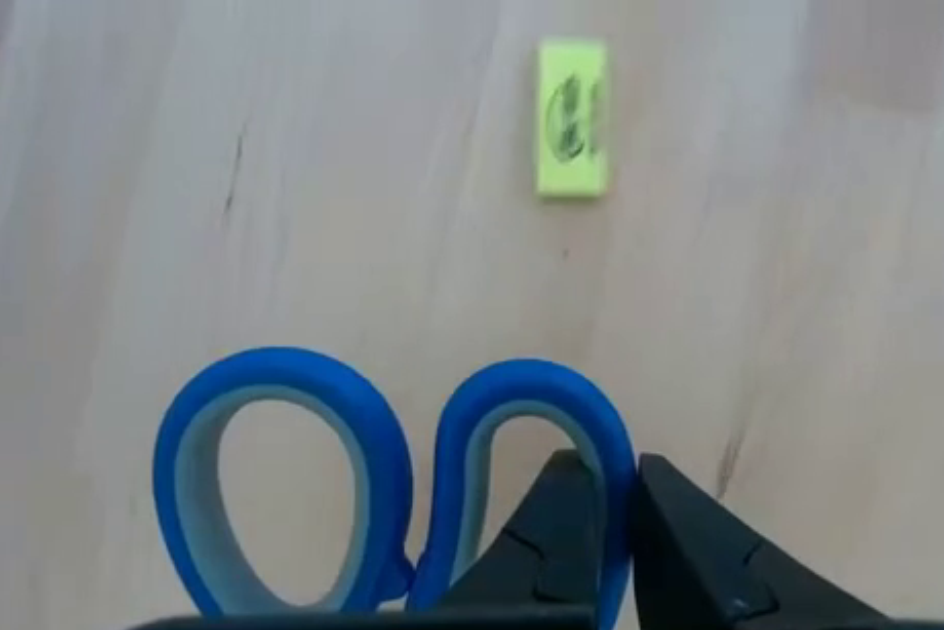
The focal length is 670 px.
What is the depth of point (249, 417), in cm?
19.3
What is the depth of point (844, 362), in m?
0.205
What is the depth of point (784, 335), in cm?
20.4
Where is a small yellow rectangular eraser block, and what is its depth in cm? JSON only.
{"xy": [573, 58], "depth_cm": 20.3}
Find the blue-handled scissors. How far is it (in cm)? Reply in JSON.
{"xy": [514, 388], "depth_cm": 9.9}
